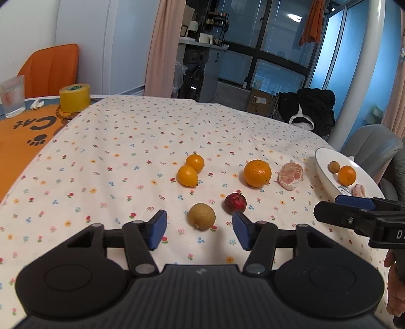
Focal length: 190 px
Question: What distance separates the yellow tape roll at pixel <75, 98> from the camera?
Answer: 33.1 cm

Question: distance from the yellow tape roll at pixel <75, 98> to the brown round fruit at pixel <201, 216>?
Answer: 38.0 cm

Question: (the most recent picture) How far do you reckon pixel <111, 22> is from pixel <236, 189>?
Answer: 90.2 cm

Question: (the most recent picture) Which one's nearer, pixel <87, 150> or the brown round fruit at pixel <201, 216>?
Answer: the brown round fruit at pixel <201, 216>

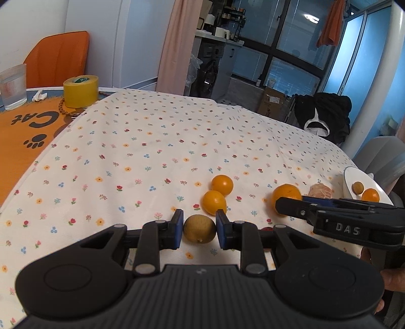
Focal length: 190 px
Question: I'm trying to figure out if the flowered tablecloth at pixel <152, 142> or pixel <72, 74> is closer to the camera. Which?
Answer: the flowered tablecloth at pixel <152, 142>

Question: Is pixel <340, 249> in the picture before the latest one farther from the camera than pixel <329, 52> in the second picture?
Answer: no

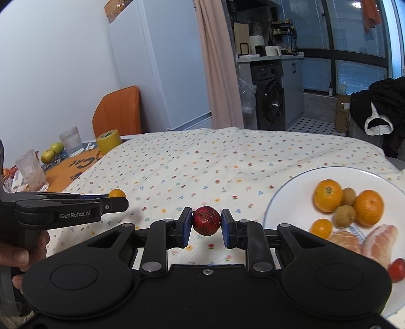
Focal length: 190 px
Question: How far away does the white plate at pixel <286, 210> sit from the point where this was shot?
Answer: 19.8 cm

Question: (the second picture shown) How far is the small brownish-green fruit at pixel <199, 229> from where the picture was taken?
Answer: 13.6 cm

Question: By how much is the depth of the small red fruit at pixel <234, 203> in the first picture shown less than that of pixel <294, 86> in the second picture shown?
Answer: 210.8 cm

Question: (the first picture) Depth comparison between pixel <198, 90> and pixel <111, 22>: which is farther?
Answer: pixel <198, 90>

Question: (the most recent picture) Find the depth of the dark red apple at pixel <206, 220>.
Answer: 13.0 cm

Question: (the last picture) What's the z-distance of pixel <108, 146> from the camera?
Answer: 51.9 cm

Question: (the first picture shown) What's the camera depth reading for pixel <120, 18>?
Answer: 60.6 cm

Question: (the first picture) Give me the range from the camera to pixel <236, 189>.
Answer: 25.2 cm

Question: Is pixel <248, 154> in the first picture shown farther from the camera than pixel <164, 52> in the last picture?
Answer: no

